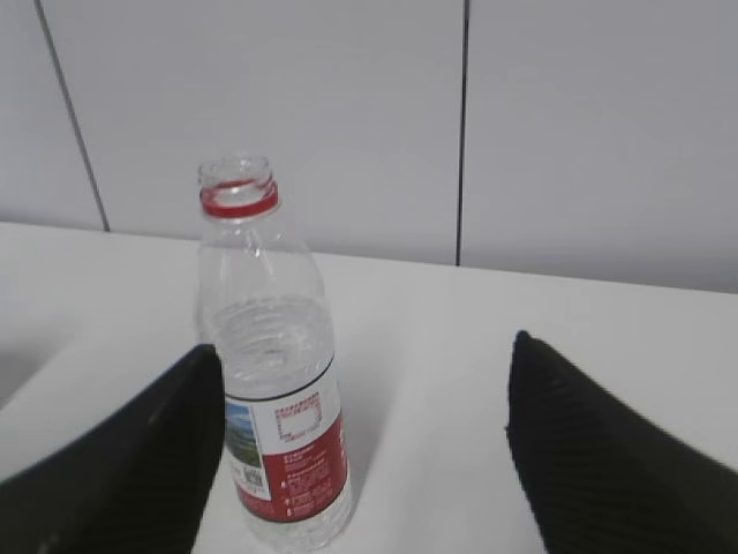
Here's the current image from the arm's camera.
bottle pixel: (278,380)
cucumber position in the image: Not in this picture.
